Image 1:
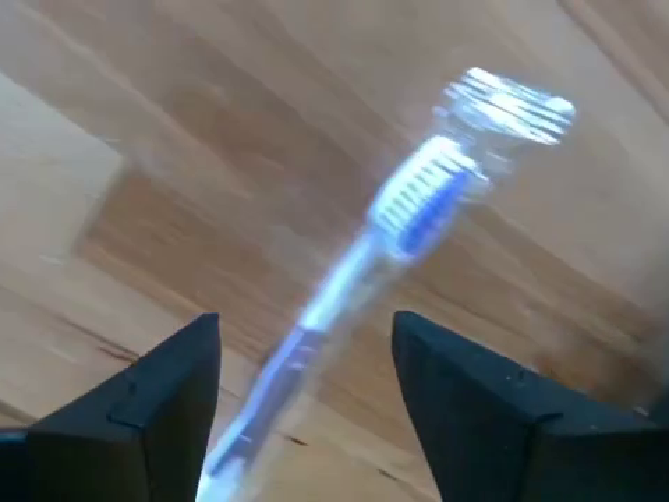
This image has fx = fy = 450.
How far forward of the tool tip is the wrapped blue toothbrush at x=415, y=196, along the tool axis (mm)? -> Roughly 26mm.
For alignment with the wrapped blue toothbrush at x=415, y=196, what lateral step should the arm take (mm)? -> Best guess: 29mm right.
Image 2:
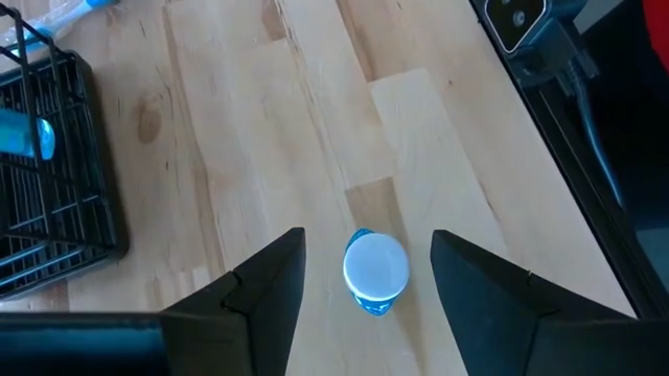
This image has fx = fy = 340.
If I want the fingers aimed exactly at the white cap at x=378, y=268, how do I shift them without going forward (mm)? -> 4mm right and 8mm down, roughly.
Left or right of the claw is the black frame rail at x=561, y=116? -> Should be right.
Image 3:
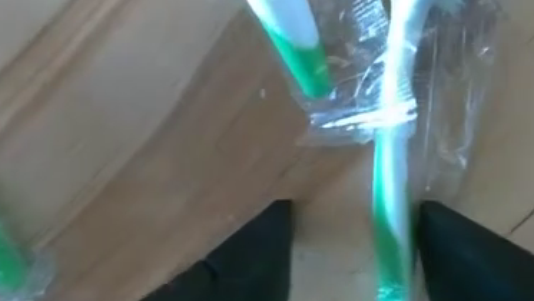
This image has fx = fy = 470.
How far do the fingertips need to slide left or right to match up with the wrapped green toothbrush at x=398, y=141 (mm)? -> That's 8mm right.
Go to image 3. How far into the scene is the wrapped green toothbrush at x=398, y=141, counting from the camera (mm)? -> It's 95mm away.
